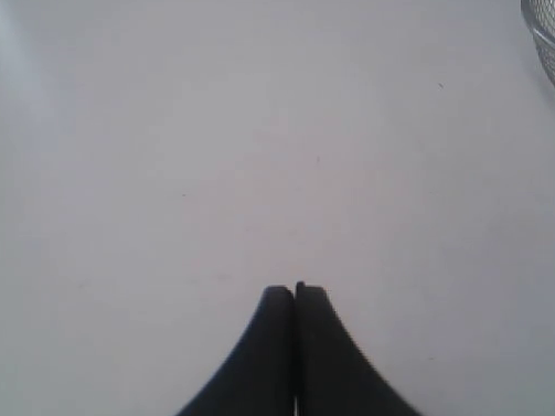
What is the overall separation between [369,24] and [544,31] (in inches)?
7.14

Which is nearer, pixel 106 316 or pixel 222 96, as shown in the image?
pixel 106 316

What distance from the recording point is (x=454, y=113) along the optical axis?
36.2 cm

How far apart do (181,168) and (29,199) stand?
0.089 meters

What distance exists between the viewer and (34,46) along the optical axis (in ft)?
1.502

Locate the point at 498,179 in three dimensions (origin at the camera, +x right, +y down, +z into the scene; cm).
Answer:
(12.9, -1.7, 31.5)

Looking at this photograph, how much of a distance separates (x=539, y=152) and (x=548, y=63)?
0.197ft

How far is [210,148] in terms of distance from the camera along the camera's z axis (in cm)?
34.9

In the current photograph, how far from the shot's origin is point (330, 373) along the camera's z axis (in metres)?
0.083

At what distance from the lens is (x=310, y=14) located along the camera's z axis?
0.477 m

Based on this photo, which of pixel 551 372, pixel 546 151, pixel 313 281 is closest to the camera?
pixel 551 372

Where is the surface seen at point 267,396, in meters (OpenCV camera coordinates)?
(-0.001, 0.026, 0.077)

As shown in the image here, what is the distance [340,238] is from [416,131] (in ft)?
0.351

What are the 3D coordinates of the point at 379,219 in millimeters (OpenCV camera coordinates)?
(56, 6, 297)

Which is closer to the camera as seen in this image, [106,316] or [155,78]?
[106,316]

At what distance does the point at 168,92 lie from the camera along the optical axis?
1.311 feet

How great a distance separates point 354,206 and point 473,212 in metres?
0.065

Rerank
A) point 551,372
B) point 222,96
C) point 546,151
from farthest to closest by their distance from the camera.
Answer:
point 222,96 > point 546,151 > point 551,372

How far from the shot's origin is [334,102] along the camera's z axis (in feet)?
1.245

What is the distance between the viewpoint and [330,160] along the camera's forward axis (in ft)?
1.099

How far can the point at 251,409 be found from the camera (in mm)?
74

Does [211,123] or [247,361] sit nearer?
[247,361]

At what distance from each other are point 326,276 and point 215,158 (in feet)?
0.376
